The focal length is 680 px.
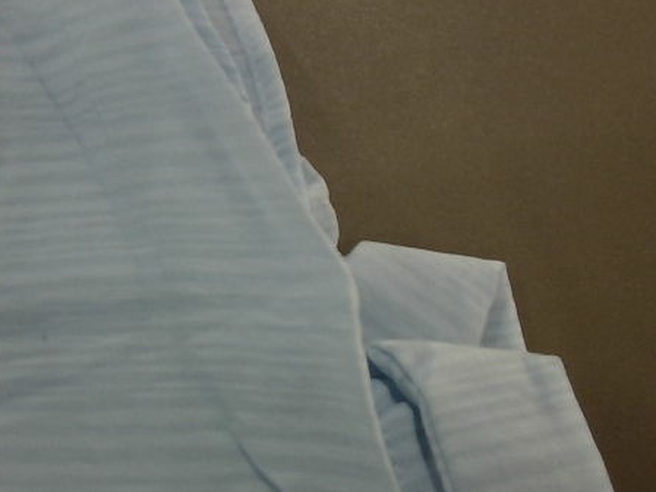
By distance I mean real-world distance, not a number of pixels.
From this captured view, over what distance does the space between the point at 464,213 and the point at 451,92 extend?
3.3 cm

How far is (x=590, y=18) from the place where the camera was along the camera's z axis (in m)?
0.192

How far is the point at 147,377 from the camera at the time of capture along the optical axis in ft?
0.528

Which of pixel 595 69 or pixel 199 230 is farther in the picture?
pixel 595 69

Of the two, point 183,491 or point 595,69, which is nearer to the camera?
point 183,491

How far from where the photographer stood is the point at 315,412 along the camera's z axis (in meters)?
0.158

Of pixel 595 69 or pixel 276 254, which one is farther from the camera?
pixel 595 69

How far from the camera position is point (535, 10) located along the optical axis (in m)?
0.191

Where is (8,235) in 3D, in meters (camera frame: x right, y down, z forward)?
(-0.080, -0.003, 0.166)

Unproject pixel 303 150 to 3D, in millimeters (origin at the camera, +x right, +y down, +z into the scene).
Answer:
(-6, -25, 179)

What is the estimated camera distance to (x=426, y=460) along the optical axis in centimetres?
15.8

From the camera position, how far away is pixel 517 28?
0.623 feet

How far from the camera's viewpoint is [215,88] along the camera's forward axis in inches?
6.95

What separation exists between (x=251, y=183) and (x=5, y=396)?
0.258 feet

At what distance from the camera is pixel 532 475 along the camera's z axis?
155 mm

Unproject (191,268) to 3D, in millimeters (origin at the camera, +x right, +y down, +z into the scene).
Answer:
(-34, 6, 167)

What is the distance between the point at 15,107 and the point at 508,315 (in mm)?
136

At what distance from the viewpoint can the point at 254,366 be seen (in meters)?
0.161

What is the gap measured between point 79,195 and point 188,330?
4.4 centimetres

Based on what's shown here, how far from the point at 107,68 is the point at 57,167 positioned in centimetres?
2.9
